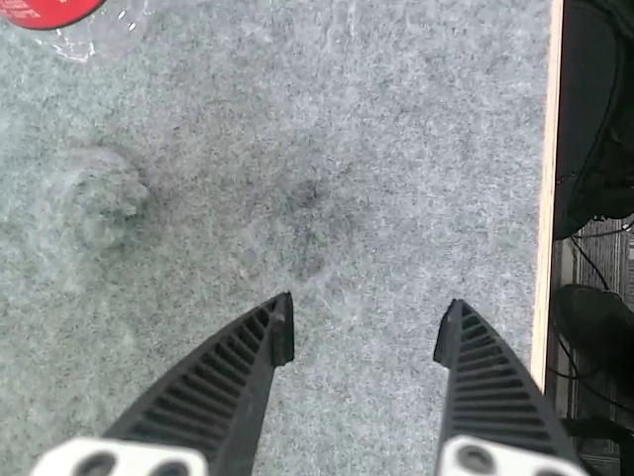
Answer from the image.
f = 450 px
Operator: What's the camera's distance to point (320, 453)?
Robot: 19.4 centimetres
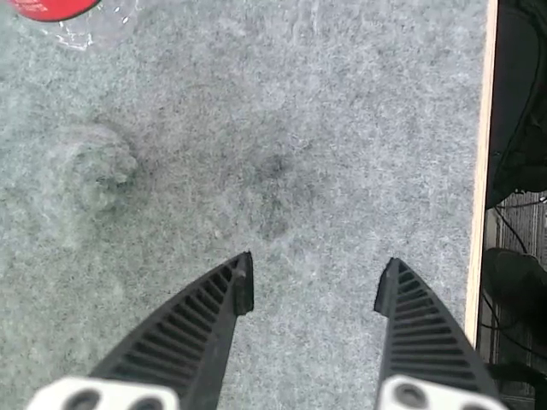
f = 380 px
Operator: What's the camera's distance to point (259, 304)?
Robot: 19.9 centimetres
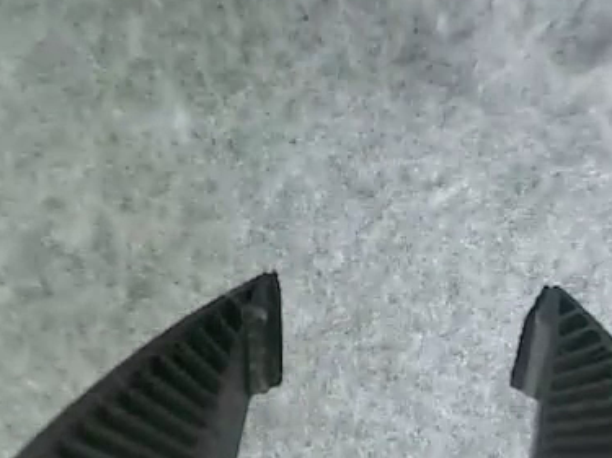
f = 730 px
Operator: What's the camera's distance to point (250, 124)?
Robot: 16.1 centimetres
